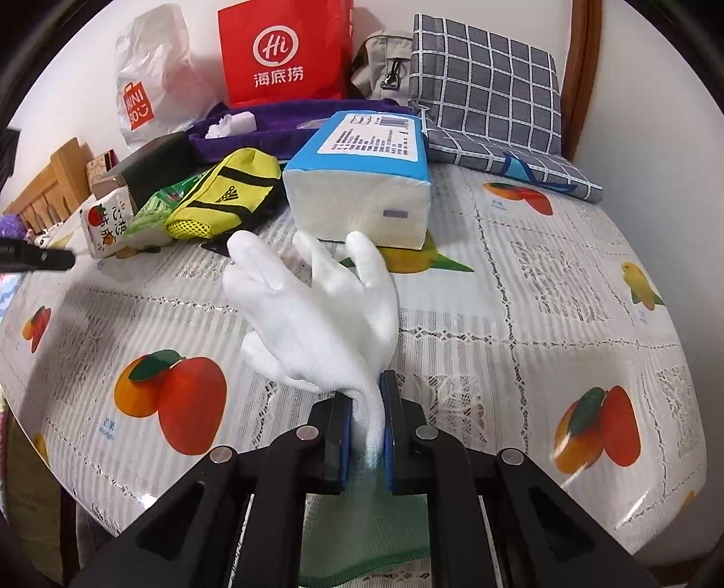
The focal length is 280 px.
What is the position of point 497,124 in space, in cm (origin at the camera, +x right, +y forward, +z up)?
(20.5, 33.5, 29.0)

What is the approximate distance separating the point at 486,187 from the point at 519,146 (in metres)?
0.207

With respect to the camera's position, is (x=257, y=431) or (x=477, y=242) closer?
(x=257, y=431)

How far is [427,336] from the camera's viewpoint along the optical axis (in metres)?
0.143

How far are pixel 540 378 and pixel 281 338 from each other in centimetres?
13.2

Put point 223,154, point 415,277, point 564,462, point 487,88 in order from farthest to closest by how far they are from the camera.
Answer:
point 487,88 → point 223,154 → point 415,277 → point 564,462

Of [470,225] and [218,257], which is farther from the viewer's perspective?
[470,225]

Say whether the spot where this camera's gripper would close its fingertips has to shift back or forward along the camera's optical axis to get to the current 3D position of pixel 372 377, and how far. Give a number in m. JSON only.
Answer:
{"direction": "back", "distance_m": 0.027}

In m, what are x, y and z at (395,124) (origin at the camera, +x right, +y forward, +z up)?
(0.024, 0.204, 0.160)

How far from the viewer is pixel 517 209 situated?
0.762ft

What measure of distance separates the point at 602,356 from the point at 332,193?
20.5cm

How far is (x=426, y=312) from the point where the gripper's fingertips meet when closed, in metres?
0.052

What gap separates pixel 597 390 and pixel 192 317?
0.249 meters

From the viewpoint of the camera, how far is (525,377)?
128 mm

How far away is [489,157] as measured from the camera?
0.861 ft

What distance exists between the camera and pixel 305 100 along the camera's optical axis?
0.385 meters

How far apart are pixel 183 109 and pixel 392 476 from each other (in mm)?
611

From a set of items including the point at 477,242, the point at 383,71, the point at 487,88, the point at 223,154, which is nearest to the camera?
the point at 477,242

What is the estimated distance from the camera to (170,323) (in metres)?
0.143

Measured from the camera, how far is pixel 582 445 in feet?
0.331

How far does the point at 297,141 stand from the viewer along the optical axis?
0.268m

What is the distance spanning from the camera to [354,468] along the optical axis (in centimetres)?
10.0

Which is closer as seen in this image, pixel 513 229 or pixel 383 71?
pixel 513 229

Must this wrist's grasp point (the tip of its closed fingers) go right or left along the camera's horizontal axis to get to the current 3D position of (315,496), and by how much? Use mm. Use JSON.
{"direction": "left", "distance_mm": 23}

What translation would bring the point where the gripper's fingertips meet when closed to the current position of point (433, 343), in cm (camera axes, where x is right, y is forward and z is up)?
(3.3, 1.1, 1.8)

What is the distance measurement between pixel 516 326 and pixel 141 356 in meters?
0.229

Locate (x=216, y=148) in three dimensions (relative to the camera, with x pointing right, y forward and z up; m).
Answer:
(-0.188, 0.266, 0.198)
